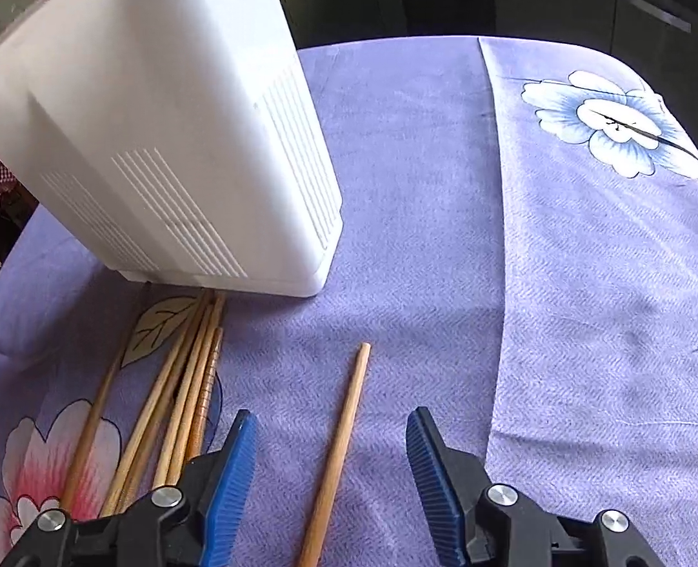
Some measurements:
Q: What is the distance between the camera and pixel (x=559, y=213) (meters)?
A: 0.181 meters
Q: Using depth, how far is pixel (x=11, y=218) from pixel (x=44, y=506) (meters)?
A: 2.277 meters
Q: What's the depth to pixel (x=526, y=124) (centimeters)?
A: 22.3 centimeters
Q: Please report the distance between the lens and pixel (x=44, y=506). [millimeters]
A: 140 millimeters
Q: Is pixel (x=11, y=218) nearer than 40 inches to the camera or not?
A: no
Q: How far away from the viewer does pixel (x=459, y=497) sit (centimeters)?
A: 7.5 centimeters
